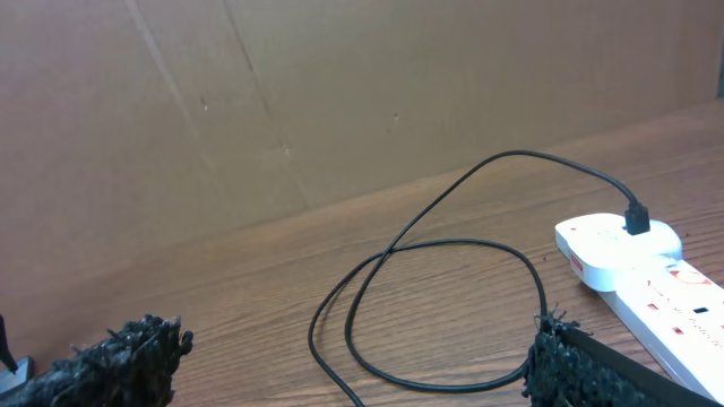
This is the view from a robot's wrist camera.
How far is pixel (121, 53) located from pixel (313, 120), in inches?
12.5in.

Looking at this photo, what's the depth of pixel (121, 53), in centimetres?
57.1cm.

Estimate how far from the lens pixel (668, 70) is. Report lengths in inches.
21.2in.

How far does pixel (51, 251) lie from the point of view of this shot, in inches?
29.3in.

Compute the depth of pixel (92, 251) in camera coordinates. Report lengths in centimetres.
73.8cm.

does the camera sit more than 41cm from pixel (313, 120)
Yes.

